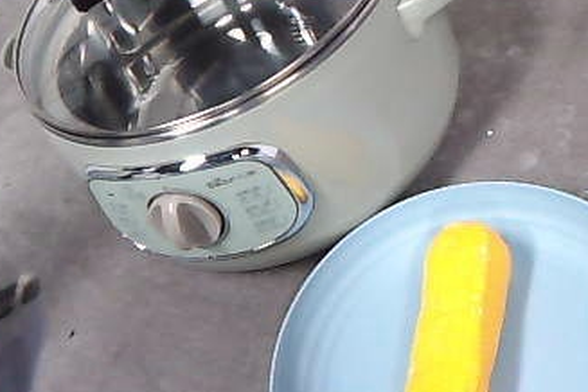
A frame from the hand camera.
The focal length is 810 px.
whats the distance gripper tips -> the glossy yellow corn cob at x=468, y=258
Measure in cm. Answer in a sentence.
It's 26.9 cm.

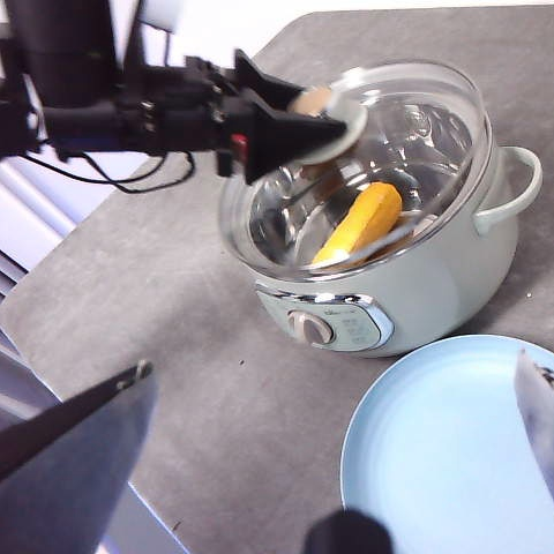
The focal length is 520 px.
whats the distance gripper tips -> the glossy yellow corn cob at x=373, y=214
Measure in cm. Answer in a sentence.
It's 34.9 cm.

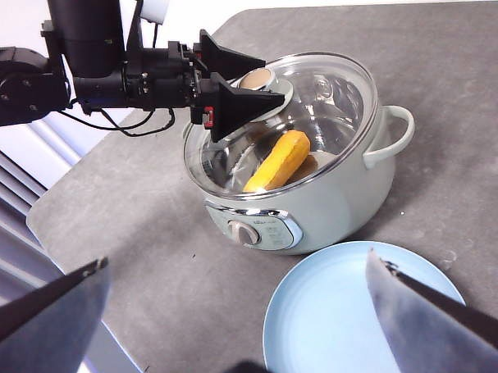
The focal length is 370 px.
whats the distance gripper tips -> the glossy yellow corn cob at x=289, y=153
Measure in cm. Answer in a sentence.
It's 35.0 cm.

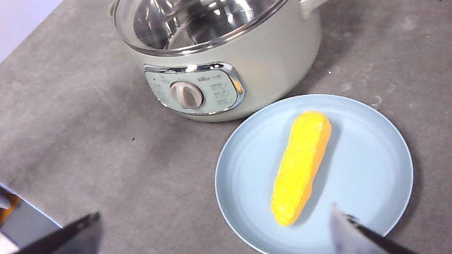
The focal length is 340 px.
whats the distance gripper tips -> the light-blue plate at x=364, y=175
Measure in cm. Answer in a sentence.
It's 26.5 cm.

